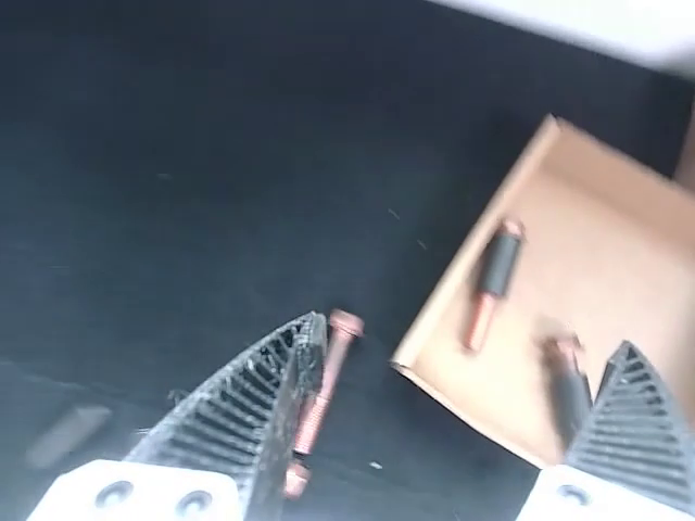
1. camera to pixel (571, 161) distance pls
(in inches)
10.9 inches
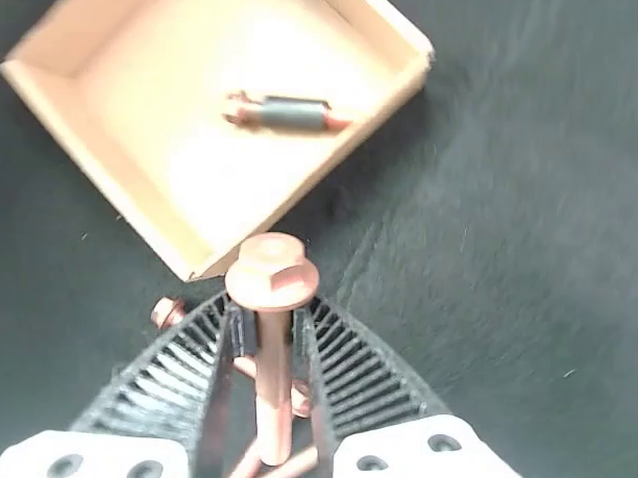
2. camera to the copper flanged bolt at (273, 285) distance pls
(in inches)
4.5 inches
